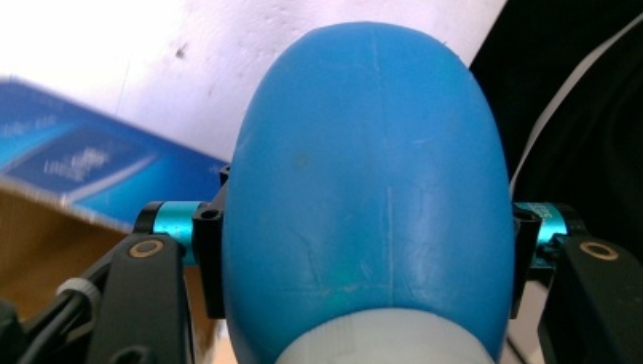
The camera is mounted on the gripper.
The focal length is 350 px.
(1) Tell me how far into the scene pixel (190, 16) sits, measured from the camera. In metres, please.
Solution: Looks like 0.306 m.
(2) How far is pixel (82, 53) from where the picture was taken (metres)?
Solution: Roughly 0.309 m from the viewpoint.
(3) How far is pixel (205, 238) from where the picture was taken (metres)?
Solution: Approximately 0.083 m.
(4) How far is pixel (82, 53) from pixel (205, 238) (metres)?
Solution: Best guess: 0.322 m.
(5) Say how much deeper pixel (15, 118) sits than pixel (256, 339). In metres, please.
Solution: by 0.185 m
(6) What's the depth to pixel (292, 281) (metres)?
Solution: I'd estimate 0.062 m.
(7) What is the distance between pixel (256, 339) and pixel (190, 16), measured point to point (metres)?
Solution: Close to 0.316 m.
